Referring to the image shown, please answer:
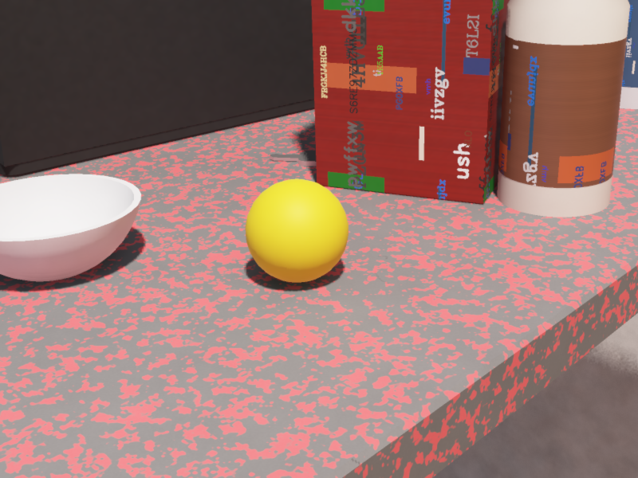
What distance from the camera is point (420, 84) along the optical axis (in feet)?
1.463

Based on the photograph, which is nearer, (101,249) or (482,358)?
(482,358)

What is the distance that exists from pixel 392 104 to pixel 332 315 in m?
0.148

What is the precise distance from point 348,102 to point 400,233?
0.083m

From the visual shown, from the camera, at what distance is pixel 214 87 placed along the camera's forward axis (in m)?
0.580

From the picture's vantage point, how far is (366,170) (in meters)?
0.475

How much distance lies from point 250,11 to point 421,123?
17.8 cm

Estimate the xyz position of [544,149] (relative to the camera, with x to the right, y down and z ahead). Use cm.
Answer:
(10.7, -4.3, 42.8)

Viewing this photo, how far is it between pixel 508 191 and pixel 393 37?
95 millimetres

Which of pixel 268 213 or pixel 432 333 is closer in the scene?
pixel 432 333

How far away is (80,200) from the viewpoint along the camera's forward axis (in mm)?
427

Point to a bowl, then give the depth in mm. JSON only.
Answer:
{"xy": [59, 215], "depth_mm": 426}

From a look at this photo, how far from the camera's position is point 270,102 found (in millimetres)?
614

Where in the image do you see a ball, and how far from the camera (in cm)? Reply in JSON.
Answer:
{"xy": [297, 230], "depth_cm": 35.2}

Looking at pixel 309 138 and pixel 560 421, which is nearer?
pixel 309 138

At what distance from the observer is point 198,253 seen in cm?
40.9

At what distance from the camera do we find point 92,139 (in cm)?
53.8

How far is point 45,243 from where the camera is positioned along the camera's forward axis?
1.168ft

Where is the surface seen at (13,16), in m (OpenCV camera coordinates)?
(-0.163, -0.119, 0.481)
